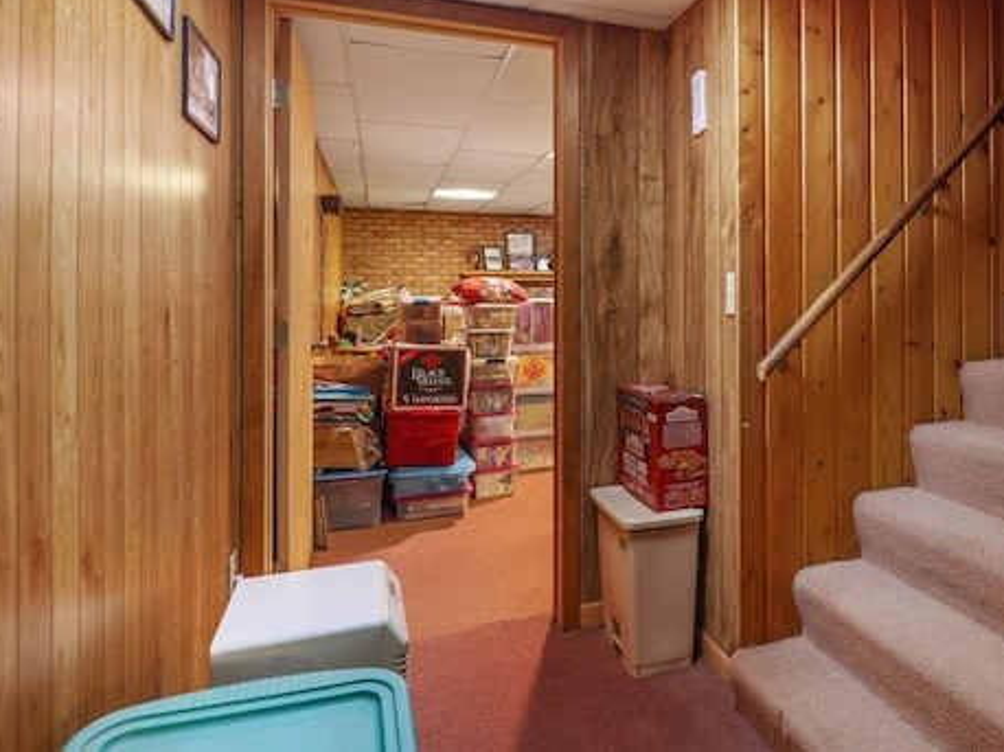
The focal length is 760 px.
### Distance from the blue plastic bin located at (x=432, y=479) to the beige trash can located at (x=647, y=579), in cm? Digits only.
184.0

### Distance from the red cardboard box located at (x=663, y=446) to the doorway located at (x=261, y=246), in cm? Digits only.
135.8

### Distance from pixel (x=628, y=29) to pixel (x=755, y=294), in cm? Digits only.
109.2

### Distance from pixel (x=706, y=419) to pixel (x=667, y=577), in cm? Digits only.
50.0

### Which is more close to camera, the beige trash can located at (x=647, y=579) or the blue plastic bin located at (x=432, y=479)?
beige trash can

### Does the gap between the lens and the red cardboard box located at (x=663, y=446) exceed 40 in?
Yes.

